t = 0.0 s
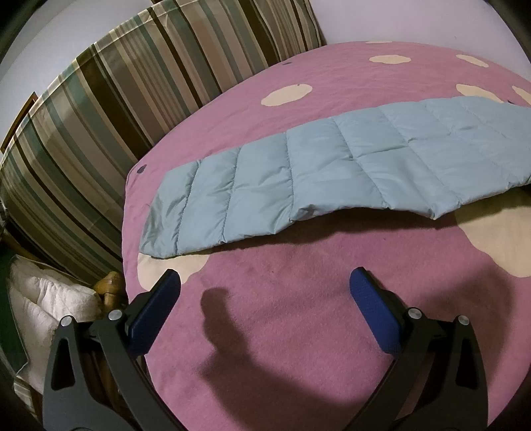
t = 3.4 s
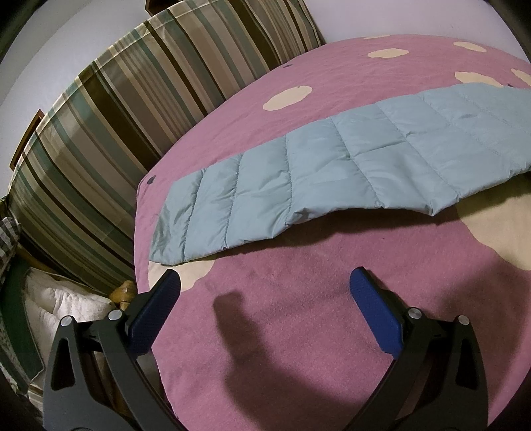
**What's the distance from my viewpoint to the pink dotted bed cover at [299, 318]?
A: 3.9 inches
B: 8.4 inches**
A

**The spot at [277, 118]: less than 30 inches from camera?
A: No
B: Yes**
B

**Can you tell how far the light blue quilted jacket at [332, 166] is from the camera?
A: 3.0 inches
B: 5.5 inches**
B

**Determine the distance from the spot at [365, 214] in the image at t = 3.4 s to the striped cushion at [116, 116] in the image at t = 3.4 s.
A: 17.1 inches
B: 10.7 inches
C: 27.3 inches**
C

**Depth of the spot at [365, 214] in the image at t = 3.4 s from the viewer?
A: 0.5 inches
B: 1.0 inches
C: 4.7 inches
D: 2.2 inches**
C

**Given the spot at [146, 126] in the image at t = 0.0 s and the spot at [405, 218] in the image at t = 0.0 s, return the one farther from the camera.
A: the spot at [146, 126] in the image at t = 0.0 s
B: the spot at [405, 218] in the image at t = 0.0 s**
A

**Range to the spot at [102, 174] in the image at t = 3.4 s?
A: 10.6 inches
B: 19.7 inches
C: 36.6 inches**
B

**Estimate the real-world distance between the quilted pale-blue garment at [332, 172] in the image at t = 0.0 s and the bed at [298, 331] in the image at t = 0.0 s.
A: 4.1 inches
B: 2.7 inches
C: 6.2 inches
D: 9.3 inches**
A

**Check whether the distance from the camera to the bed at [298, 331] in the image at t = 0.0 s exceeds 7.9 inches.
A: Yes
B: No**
B

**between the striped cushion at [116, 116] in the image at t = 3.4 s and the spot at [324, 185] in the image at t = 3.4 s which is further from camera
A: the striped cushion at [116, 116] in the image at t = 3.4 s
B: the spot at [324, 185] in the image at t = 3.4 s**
A

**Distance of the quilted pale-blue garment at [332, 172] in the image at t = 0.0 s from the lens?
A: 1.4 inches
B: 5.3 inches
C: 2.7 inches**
B

